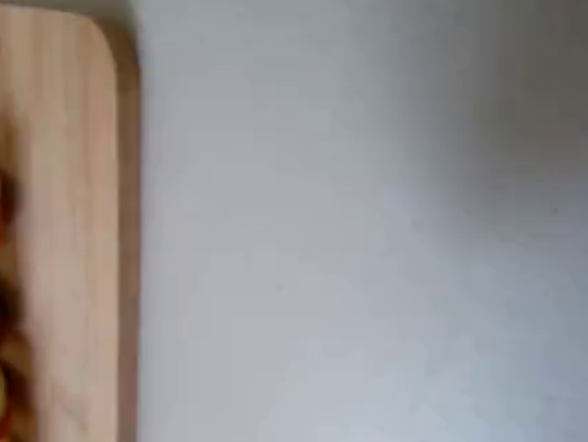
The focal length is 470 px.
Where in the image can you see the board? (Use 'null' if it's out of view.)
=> (71, 197)
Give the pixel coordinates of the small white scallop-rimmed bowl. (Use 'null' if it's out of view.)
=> null
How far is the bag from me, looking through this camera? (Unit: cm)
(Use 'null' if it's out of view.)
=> null
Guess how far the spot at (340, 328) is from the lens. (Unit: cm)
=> Somewhere near 13.3 cm.
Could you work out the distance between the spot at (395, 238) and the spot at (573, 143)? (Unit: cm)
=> ~3.8 cm
